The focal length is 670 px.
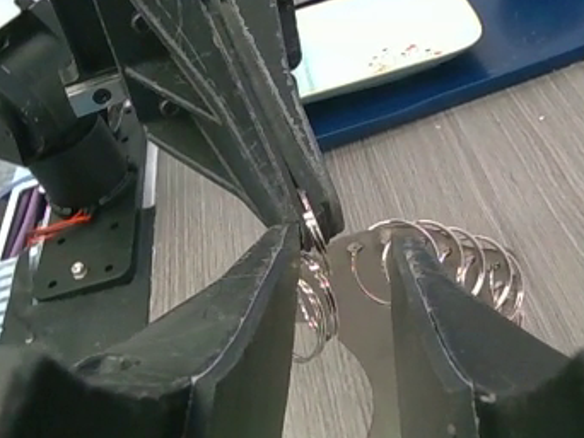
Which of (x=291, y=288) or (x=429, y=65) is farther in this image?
(x=429, y=65)

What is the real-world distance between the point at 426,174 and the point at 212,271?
155 mm

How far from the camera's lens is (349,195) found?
45.4 cm

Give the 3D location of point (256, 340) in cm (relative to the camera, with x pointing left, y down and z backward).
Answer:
(0.4, 1.6, -9.0)

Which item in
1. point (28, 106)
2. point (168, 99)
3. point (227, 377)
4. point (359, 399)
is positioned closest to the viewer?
point (227, 377)

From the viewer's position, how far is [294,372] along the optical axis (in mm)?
375

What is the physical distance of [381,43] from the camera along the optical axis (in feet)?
1.80

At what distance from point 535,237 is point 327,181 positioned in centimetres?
25.4

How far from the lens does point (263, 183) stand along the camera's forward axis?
169mm

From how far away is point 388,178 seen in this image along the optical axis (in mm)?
454

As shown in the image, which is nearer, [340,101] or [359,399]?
[359,399]

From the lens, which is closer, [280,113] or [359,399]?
[280,113]

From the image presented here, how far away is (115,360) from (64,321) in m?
0.39

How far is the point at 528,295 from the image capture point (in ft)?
1.19

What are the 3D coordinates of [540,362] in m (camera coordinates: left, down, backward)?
(-0.028, 0.016, -0.076)

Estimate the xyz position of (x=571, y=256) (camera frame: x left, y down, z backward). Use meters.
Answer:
(-0.159, 0.021, -0.370)

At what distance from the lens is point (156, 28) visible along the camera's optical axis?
6.53 inches

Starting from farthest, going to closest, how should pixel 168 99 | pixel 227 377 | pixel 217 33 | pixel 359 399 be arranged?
pixel 359 399 → pixel 168 99 → pixel 217 33 → pixel 227 377

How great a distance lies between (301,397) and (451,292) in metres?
0.27

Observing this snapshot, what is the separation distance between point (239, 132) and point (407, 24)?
1.369ft

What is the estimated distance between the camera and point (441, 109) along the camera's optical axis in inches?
19.01

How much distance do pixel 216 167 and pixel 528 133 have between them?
0.31m

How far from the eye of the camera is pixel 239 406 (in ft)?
0.25
